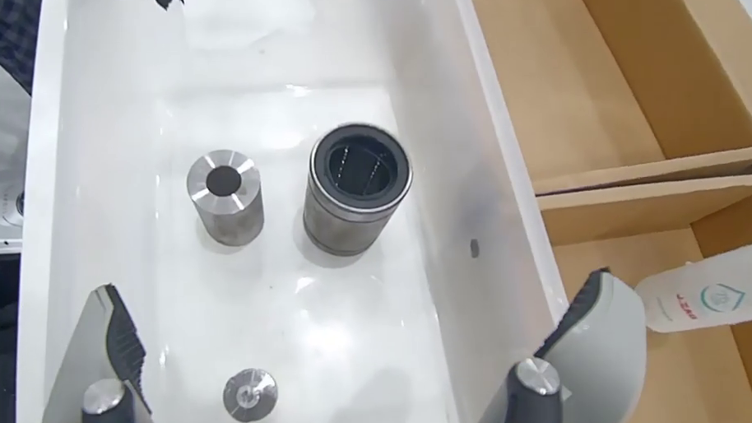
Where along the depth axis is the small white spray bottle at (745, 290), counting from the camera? 7.3in
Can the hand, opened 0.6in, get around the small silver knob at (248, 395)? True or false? false
